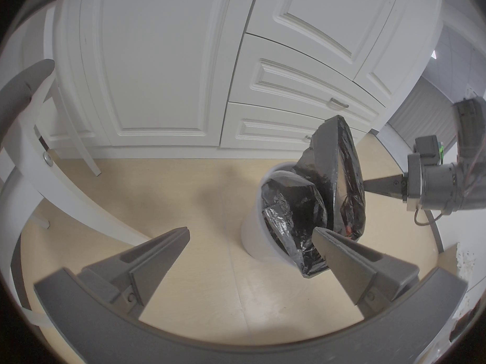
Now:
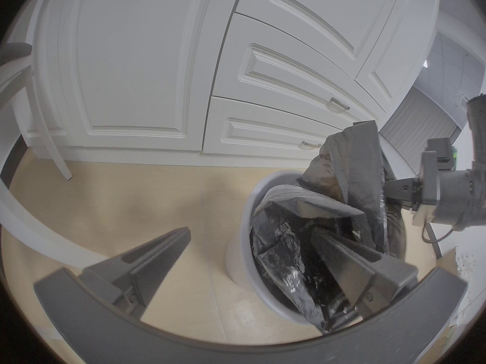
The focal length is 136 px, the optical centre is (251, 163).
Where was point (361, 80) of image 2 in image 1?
[359, 81]
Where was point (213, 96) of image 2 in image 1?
[229, 102]
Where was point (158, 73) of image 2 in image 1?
[183, 84]
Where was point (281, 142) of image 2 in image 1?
[287, 137]
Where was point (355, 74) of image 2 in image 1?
[354, 76]
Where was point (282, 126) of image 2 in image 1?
[287, 124]
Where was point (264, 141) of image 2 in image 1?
[272, 136]
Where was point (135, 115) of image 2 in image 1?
[163, 118]
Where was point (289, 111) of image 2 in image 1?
[294, 111]
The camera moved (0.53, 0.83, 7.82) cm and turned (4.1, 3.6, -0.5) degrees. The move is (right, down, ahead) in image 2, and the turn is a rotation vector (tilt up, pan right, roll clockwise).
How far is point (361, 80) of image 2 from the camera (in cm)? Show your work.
In image 1: (359, 81)
Lens distortion: too large to triangulate
Depth ~ 32.9 cm
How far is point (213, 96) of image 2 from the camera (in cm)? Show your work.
In image 1: (229, 102)
Lens distortion: too large to triangulate
Depth ~ 29.1 cm
